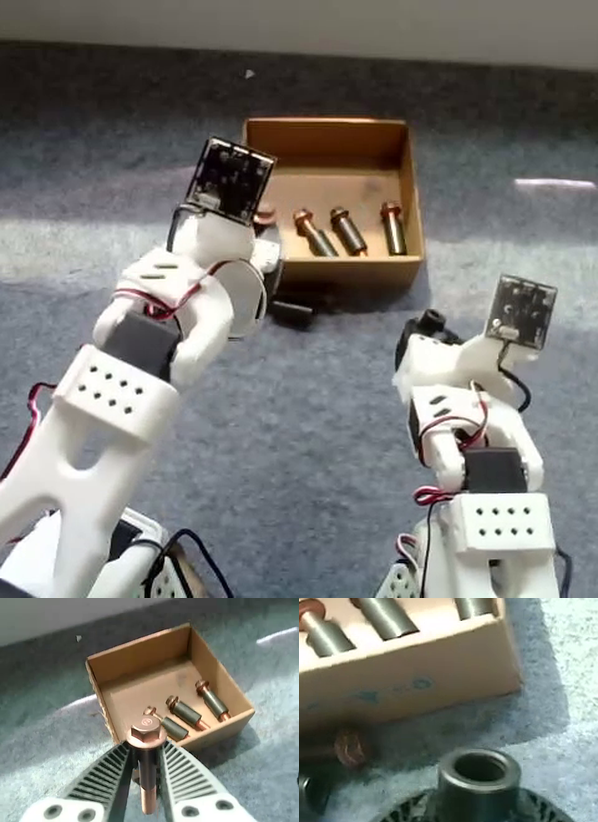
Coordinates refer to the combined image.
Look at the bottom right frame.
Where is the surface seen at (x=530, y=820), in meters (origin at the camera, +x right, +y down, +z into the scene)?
(0.019, 0.026, 0.112)

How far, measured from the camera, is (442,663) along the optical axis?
18.9 cm

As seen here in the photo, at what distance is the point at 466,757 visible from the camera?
0.117 m

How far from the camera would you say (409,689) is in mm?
202

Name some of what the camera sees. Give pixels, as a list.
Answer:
- dark sleeve (478,774)

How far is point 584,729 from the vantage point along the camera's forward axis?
0.645 ft

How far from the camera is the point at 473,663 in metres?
0.191

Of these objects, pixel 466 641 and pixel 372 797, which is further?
pixel 372 797

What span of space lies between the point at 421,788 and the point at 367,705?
42 millimetres

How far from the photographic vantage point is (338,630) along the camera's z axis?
9.49 inches

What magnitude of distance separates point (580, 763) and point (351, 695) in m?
0.095

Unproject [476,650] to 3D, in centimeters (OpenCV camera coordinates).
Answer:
(1.1, -2.2, 18.3)

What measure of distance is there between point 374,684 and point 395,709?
0.073 ft

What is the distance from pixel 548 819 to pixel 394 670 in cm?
9.8

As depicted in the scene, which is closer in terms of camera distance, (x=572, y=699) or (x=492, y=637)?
(x=492, y=637)

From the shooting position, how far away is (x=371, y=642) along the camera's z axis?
248 millimetres

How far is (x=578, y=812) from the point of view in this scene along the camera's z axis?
18.3 centimetres

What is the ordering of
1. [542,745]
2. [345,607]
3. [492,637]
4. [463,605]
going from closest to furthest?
1. [492,637]
2. [542,745]
3. [463,605]
4. [345,607]
